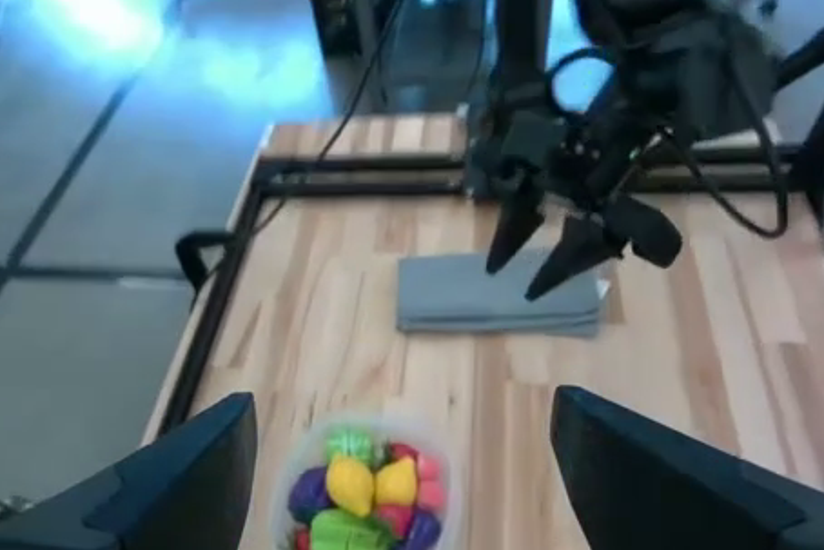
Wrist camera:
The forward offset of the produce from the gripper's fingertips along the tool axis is 0.339 m.
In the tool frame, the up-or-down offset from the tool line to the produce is 0.288 m down.
